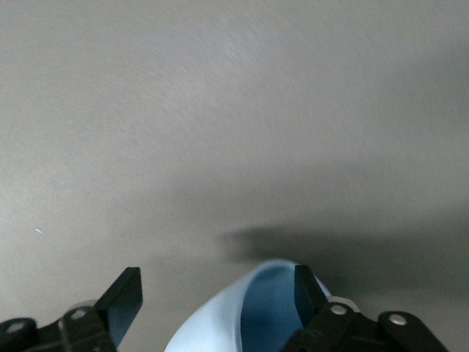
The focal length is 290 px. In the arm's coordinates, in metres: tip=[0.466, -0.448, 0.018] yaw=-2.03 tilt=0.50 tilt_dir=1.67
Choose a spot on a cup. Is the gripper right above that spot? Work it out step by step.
Cup: pixel (253, 311)
Where the gripper would land: (218, 286)
Offset right in the picture ≈ 0.016 m
Offset up in the picture ≈ -0.024 m
Picture right, in the arm's axes = (cos(yaw), sin(yaw)) = (cos(-2.03), sin(-2.03)) = (-0.443, -0.896)
Picture up, in the arm's axes = (-sin(yaw), cos(yaw)) = (0.896, -0.443)
Move = offset right · picture right + offset up · picture up = 0.016 · (-0.443, -0.896) + (-0.024) · (0.896, -0.443) = (-0.029, -0.004) m
Target = tip + move = (0.466, -0.448) + (-0.029, -0.004) = (0.437, -0.452) m
Distance to move = √((-0.029)² + (-0.004)²) = 0.029 m
Lined up (within 0.02 m)? 0.029 ≥ 0.02, so no
